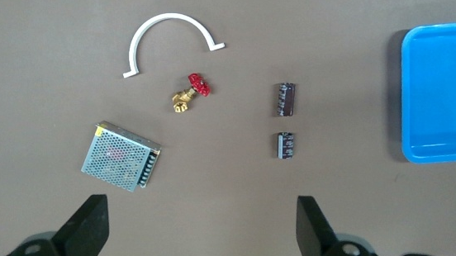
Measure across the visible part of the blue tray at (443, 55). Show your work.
True size ≈ 26.2 cm
Edges: (442, 25), (442, 161)
Size in the image = 161 - 25 = 136 px
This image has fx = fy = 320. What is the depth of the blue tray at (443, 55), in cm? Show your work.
Distance = focal length * true size / size in the image = 320 * 26.2 / 136 = 61.6 cm
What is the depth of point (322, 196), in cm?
66.4
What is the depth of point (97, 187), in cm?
66.5
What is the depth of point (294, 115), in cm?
64.0
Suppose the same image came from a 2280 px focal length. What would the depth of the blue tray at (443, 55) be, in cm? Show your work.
Distance = focal length * true size / size in the image = 2280 * 26.2 / 136 = 439.2 cm
